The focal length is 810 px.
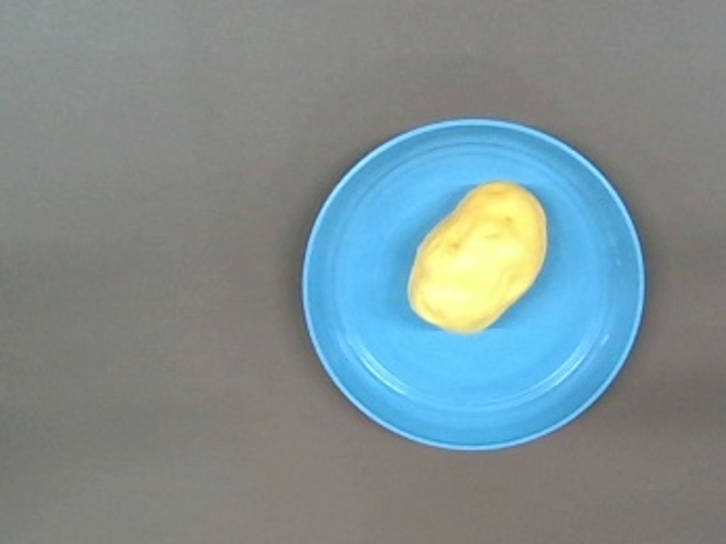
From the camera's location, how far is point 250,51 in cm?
48.0

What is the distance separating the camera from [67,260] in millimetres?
521

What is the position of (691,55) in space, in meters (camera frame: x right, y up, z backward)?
(0.186, 0.123, -0.451)

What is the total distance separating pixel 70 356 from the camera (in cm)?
53.6

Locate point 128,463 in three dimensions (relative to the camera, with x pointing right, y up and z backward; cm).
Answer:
(-15.5, -12.8, -54.9)

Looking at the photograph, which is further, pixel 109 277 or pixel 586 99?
pixel 109 277

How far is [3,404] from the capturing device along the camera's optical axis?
0.55 metres

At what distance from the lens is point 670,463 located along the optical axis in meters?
0.51

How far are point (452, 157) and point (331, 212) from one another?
7.7 cm

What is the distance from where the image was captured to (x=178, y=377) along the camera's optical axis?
53.1 centimetres

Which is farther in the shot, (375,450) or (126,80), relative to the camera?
(375,450)

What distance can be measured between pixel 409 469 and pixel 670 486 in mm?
175

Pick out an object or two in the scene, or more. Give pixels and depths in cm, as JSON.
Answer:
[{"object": "plate", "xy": [586, 354], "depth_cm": 48.6}, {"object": "potato", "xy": [480, 258], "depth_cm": 43.9}]

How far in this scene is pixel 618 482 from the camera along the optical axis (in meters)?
0.51

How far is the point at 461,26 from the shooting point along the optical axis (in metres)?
0.46

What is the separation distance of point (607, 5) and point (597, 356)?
202mm

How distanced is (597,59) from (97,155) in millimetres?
296

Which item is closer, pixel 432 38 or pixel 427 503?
pixel 432 38
